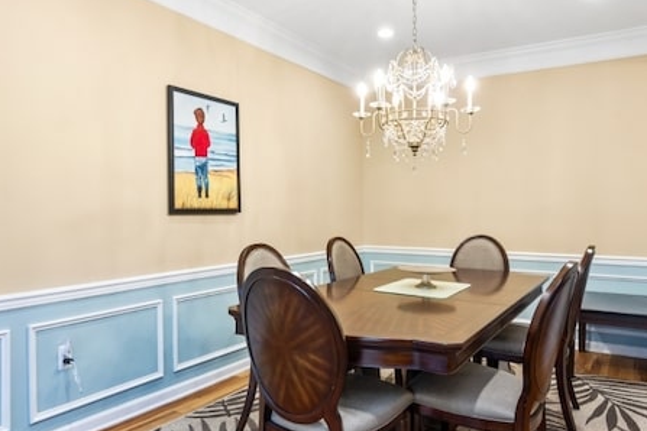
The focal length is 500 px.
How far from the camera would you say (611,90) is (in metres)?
4.21

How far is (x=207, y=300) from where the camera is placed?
3370mm

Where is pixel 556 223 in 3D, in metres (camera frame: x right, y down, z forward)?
(2.04, 0.07, 4.44)

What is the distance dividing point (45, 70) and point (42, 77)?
0.04 meters

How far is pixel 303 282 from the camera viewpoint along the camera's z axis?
5.29 feet

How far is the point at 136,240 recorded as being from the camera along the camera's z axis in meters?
2.89

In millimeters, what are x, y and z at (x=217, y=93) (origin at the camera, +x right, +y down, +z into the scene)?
(-737, -850, 3434)

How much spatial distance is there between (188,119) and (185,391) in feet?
5.77

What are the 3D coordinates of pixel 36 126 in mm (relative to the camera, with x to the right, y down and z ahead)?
(-1401, -435, 2386)

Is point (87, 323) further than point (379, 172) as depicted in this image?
No

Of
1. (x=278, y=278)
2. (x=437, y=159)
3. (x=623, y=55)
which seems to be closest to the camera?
(x=278, y=278)

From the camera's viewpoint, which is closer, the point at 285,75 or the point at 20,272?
the point at 20,272

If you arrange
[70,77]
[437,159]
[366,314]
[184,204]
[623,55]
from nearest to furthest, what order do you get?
[366,314] → [70,77] → [184,204] → [623,55] → [437,159]

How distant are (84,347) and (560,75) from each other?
4.25 meters

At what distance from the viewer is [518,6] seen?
3571 mm

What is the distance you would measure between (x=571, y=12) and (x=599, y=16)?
0.27m

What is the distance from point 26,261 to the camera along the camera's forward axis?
2348 millimetres

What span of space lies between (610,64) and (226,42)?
3.15 m

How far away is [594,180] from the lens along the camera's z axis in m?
4.29

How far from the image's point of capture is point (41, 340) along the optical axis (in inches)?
95.3

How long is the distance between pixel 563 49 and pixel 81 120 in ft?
12.8

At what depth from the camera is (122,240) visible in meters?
2.81

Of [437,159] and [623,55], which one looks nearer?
[623,55]
